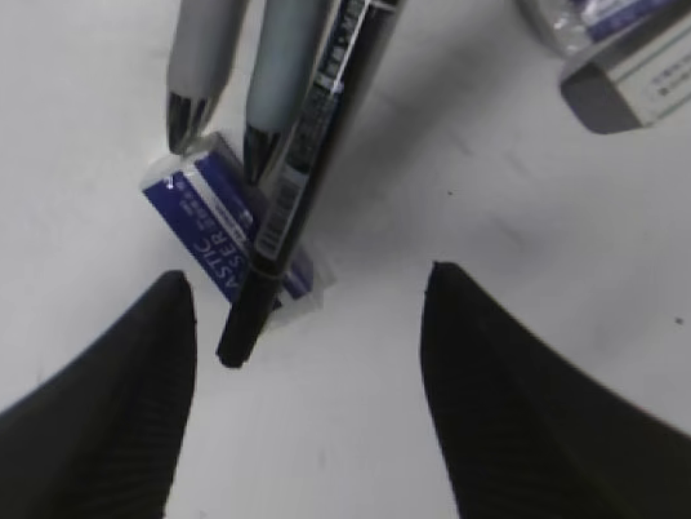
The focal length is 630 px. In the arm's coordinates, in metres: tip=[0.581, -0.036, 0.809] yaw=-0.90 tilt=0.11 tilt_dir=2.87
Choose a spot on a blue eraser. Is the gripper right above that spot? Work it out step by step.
Blue eraser: at (231, 230)
Spot straight below the gripper: (320, 214)
Gap right in the image ≈ -0.019 m
Gap up in the image ≈ 0.001 m
Image right, in the arm's axes = (cos(yaw), sin(yaw)) = (cos(-0.90), sin(-0.90)) = (0.622, -0.783)
Image up, in the arm's axes = (-sin(yaw), cos(yaw)) = (0.783, 0.622)
Move = gap right × image right + gap up × image up = -0.019 × (0.622, -0.783) + 0.001 × (0.783, 0.622) = (-0.011, 0.015) m
New position = tip + move = (0.581, -0.036) + (-0.011, 0.015) = (0.570, -0.021) m
Length of the move = √((-0.011)² + 0.015²) = 0.019 m
Lined up (within 0.02 m)? 0.019 < 0.02, so yes
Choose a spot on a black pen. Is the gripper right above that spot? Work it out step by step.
Black pen: at (313, 145)
Spot straight below the gripper: (320, 214)
Gap right in the image ≈ -0.001 m
Gap up in the image ≈ 0.023 m
Image right, in the arm's axes = (cos(yaw), sin(yaw)) = (cos(-0.90), sin(-0.90)) = (0.622, -0.783)
Image up, in the arm's axes = (-sin(yaw), cos(yaw)) = (0.783, 0.622)
Move = gap right × image right + gap up × image up = -0.001 × (0.622, -0.783) + 0.023 × (0.783, 0.622) = (0.017, 0.015) m
New position = tip + move = (0.581, -0.036) + (0.017, 0.015) = (0.598, -0.021) m
Length of the move = √(0.017² + 0.015²) = 0.023 m
Lined up (within 0.02 m)? 0.023 ≥ 0.02, so no
